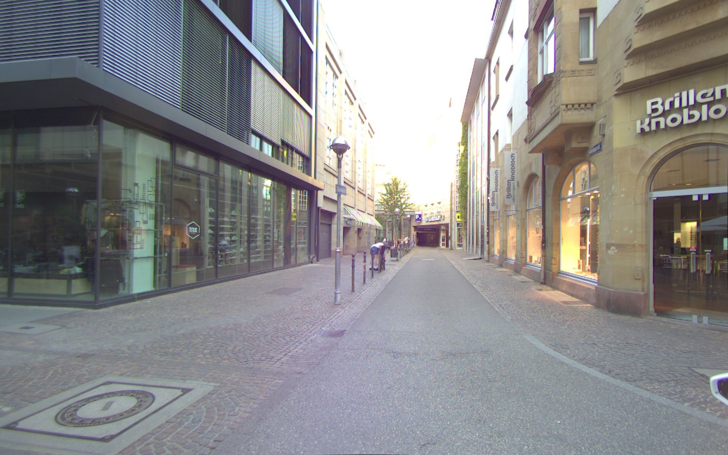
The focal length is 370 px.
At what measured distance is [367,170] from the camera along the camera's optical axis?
134 feet

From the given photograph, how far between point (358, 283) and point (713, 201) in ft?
55.6

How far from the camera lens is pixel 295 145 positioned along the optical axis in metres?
17.5

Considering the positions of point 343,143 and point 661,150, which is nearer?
point 661,150

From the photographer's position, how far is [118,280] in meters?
8.72

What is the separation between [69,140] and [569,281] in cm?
1276

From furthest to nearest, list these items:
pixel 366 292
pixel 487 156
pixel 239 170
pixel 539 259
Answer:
pixel 487 156 → pixel 239 170 → pixel 539 259 → pixel 366 292

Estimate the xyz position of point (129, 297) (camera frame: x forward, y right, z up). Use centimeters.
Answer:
(805, -511, -140)

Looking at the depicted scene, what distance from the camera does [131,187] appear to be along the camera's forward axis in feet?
28.5

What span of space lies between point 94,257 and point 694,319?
11.0m

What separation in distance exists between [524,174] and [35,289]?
14808mm

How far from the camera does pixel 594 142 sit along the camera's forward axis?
8.11 meters

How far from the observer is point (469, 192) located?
3237 cm

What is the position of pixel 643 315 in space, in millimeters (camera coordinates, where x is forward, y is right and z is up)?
(6820, 5052, -1500)

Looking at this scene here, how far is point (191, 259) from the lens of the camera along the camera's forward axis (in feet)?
42.3

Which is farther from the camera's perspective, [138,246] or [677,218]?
[677,218]

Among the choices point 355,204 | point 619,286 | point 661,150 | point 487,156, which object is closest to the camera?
point 661,150

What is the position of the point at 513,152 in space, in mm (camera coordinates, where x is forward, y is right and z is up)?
(15605, 6150, 3122)

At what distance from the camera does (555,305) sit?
783 centimetres

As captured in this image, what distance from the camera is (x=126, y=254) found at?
8504mm

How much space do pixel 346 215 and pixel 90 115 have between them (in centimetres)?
2473

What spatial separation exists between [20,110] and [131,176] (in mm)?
2208
